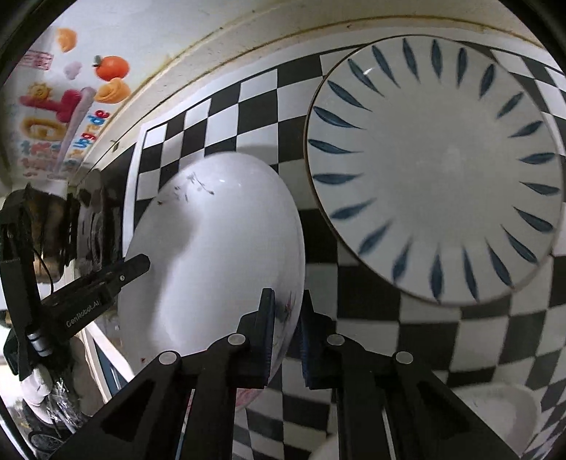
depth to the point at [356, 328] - 135 millimeters
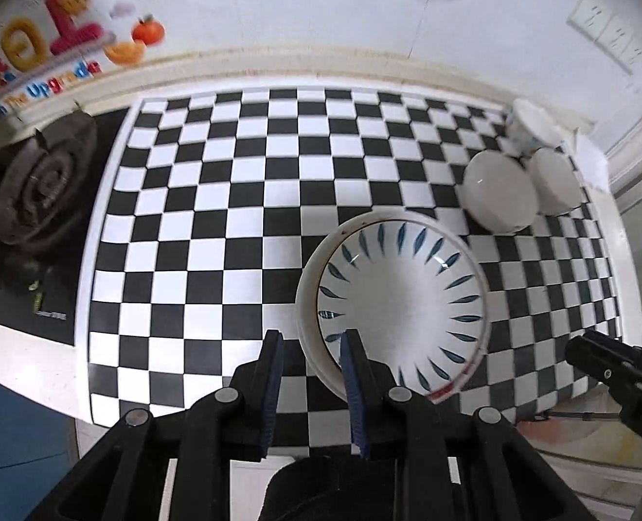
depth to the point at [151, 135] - 379 millimeters
